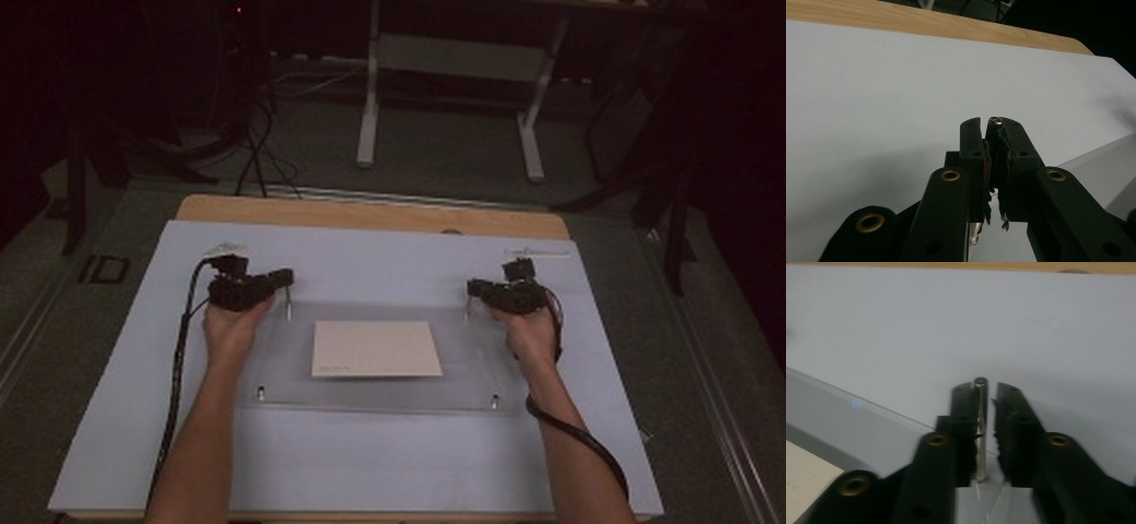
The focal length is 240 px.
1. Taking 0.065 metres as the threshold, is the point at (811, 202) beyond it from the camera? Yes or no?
yes
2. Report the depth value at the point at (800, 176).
0.112 metres
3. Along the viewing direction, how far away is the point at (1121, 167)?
0.240 metres
